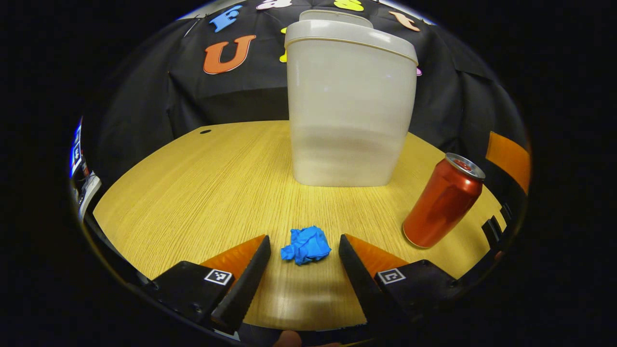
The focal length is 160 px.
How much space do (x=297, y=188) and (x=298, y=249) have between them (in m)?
0.123

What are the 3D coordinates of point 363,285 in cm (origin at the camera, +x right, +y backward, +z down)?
(3.7, -7.1, 8.0)

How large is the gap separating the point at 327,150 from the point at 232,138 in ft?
1.253

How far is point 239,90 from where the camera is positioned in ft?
1.863

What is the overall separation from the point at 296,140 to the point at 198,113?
2.596 ft

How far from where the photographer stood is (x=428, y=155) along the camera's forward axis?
14.30 inches

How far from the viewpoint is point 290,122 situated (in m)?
0.198

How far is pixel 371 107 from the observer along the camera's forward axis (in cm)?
16.4

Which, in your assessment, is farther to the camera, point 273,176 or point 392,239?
point 273,176

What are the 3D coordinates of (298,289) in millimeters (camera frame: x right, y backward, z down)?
(-8, -105, 118)

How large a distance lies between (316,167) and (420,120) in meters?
0.743

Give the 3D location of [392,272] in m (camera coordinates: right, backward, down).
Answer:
(0.053, -0.066, 0.066)

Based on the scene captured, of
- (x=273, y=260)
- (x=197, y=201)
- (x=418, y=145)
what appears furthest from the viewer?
(x=418, y=145)

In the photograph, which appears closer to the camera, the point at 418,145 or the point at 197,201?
the point at 197,201

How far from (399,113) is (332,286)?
243 millimetres

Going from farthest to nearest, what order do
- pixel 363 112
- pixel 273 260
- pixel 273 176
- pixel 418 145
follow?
pixel 418 145, pixel 273 176, pixel 363 112, pixel 273 260

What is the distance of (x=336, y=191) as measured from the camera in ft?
0.769

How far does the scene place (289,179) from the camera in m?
0.259

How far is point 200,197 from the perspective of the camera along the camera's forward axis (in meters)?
0.204

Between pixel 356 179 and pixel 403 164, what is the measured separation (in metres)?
0.174

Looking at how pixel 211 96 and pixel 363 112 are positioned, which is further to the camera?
pixel 211 96

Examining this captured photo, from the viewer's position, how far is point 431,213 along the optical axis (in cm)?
11.4

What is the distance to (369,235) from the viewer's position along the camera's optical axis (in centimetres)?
15.9
